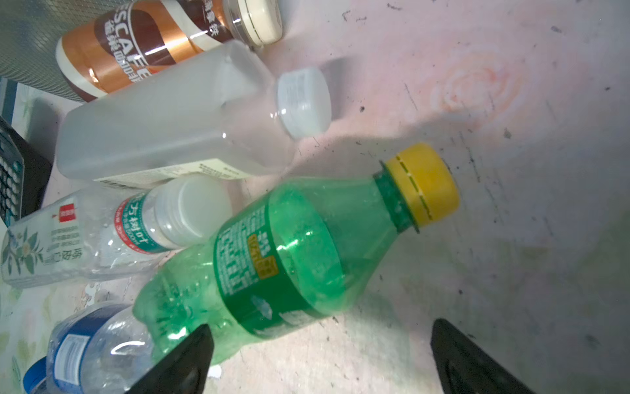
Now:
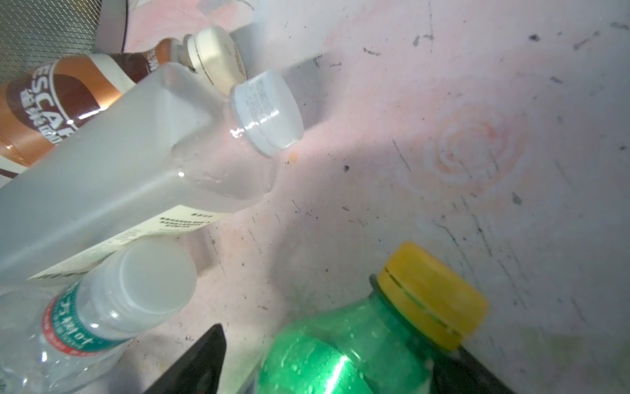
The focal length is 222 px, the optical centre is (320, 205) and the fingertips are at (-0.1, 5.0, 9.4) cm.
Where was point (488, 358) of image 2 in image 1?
[467, 267]
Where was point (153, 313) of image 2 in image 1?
[195, 234]
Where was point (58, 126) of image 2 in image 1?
[129, 52]
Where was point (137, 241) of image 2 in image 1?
[192, 175]
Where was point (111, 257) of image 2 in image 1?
[172, 181]
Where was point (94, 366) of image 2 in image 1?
[141, 263]
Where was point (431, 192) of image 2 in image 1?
[434, 129]
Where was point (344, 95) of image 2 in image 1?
[366, 46]
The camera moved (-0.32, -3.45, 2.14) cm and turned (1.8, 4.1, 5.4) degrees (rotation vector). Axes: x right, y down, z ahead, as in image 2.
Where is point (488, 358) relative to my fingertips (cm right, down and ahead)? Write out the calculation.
In image 1: (467, 267)
Lens distortion: small
Corrected for the turn = (467, 267) rotated by (-1.8, -4.1, -5.4) degrees = (451, 259)
Shift in y = 259 - 358 = -99 px
Pixels from centre = 259 - 205 = 54 px
Depth = (focal length × move down - pixels from centre × move ahead) / shift = (222 × (-3.45) - 54 × 2.14) / (-99) = (-765.9 - 115.56) / (-99) = -881.46 / (-99) = 8.9 cm
Right of the camera ≈ 6.8 cm
Down from the camera ≈ 5.7 cm
From the fingertips = (right, down, depth) - fingertips = (6.8, 5.7, 8.9) - (-0.1, 5.0, 9.4) = (6.9, 0.7, -0.5) cm
Is that point where the fingertips would close? no
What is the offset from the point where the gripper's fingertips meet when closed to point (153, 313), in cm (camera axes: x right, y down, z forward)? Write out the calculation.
In image 1: (195, 234)
Lens distortion: small, but non-square pixels can throw off triangulation
Estimated depth ≈ 10.0 cm
Right of the camera ≈ -7.6 cm
Down from the camera ≈ 4.5 cm
From the fingertips = (right, down, depth) - fingertips = (-7.6, 4.5, 10.0) - (-0.1, 5.0, 9.4) = (-7.5, -0.5, 0.6) cm
Is that point where the fingertips would close? no
